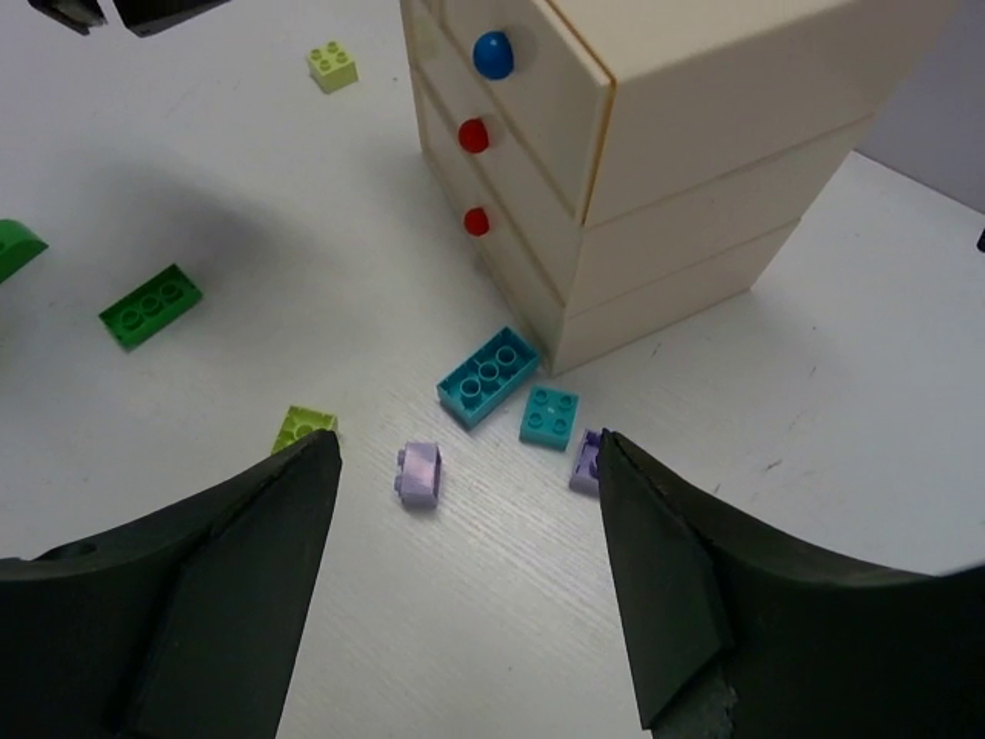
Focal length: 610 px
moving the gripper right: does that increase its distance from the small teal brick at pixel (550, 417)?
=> nope
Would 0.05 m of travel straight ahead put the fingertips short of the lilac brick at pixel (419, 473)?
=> yep
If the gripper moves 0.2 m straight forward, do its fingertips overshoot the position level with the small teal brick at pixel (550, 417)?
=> yep
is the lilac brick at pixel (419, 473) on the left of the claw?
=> yep
